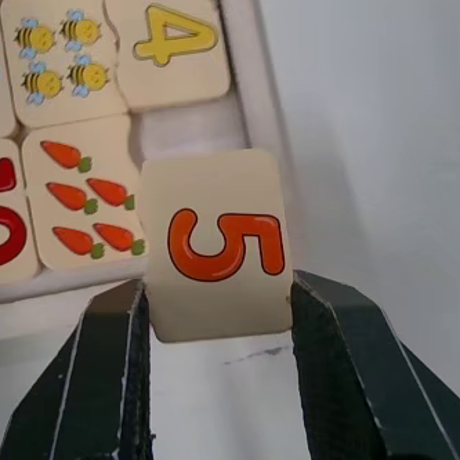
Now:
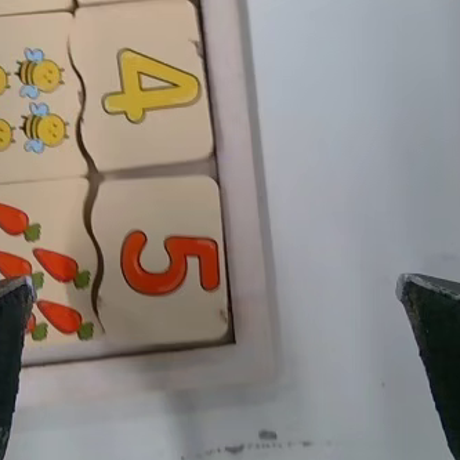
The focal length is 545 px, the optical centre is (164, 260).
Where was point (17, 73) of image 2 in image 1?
[61, 32]
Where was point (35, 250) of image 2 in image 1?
[88, 180]
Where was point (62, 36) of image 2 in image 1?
out of view
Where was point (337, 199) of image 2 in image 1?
[345, 119]
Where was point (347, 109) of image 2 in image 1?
[345, 42]
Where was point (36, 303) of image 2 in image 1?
[92, 226]
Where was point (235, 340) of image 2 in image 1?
hidden
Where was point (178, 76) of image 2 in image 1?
[197, 27]
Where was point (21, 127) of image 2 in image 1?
[68, 76]
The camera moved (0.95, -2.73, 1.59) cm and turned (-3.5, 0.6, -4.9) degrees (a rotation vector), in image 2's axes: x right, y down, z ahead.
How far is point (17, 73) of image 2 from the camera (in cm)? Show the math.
Same point in image 1: (61, 32)
Lens distortion: small
Corrected for the turn = (61, 32) rotated by (3.5, -0.6, 4.9) degrees = (74, -17)
Disparity in y = -17 - 73 = -90 px
Pixels from centre = -17 - 260 = -277 px
Depth = (focal length * move down - pixels from centre * move ahead) / disparity = (545 * (-2.73) - (-277) * 1.59) / (-90) = (-1487.85 - (-440.43)) / (-90) = -1047.42 / (-90) = 11.6 cm
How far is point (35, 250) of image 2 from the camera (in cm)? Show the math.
Same point in image 1: (88, 180)
Lens distortion: small
Corrected for the turn = (88, 180) rotated by (3.5, -0.6, 4.9) degrees = (90, 139)
Disparity in y = 139 - 250 = -111 px
Pixels from centre = 139 - 260 = -121 px
Depth = (focal length * move down - pixels from centre * move ahead) / disparity = (545 * (-2.73) - (-121) * 1.59) / (-111) = (-1487.85 - (-192.39)) / (-111) = -1295.46 / (-111) = 11.7 cm
